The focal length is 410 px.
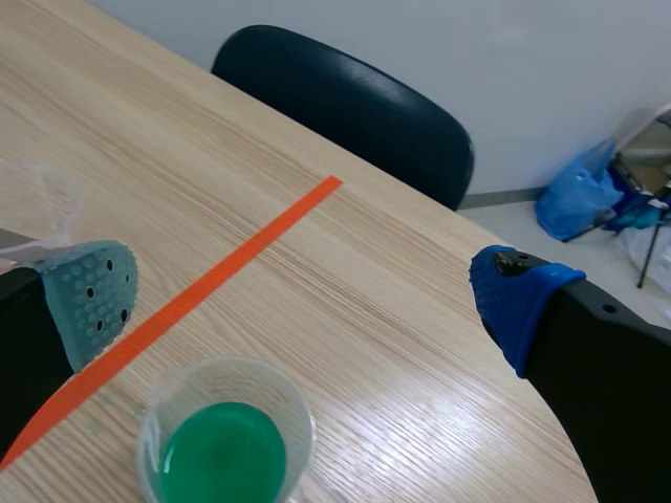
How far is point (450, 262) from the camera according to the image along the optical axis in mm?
474

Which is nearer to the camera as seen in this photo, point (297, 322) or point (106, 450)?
point (106, 450)

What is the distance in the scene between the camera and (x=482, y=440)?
0.343 meters

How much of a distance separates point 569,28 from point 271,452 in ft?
4.519

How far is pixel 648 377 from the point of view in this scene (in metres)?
0.063

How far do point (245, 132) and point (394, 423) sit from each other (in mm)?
405

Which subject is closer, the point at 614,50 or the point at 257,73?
the point at 257,73

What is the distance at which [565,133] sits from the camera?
1559mm

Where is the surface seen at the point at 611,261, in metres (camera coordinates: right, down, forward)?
(1.180, 0.056, 1.773)

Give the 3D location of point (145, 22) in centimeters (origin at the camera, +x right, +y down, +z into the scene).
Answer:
(-38.3, -44.1, 78.9)

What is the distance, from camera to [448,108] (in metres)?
1.256

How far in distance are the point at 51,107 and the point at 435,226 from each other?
493mm

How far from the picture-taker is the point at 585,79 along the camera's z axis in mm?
1361

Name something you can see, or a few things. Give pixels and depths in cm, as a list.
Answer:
- green cup (224,452): 27.5 cm

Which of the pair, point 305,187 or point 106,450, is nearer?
point 106,450

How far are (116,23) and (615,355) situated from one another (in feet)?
2.694

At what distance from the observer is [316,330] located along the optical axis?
0.376 metres

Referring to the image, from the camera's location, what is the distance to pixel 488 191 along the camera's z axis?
1686mm
